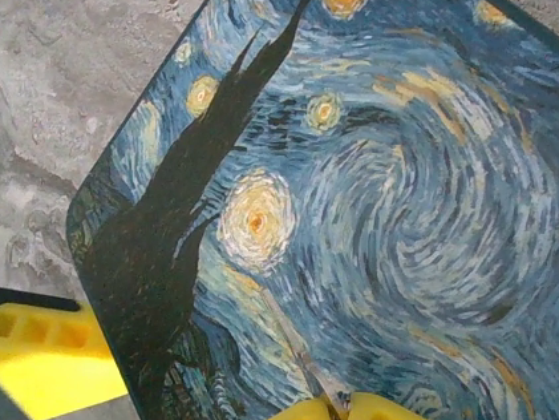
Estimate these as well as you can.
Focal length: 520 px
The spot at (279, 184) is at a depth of 0.12 m.
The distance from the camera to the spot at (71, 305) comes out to 0.21 m.
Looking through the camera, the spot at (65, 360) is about 0.19 m away.
